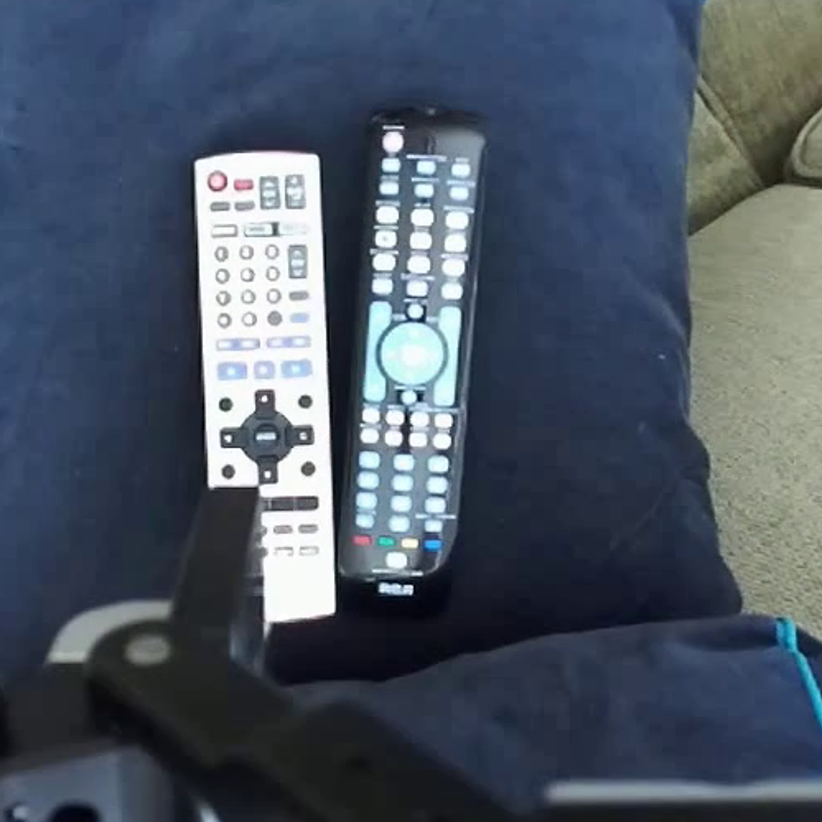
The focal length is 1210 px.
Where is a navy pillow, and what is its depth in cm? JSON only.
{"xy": [46, 182], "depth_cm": 49.8}
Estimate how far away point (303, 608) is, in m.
0.494
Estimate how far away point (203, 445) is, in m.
0.498
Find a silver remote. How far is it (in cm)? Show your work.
Position in the image: (264, 312)
Endpoints: (256, 152), (274, 624)
Size in the image = √((274 - 256)² + (624 - 152)²) = 472 px
Physical size ≈ 19.1 cm
Depth = focal length × physical size / size in the image = 1210 × 19.1 / 472 = 49.0 cm
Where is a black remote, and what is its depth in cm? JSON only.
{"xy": [412, 427], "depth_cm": 48.1}
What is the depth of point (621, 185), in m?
0.535
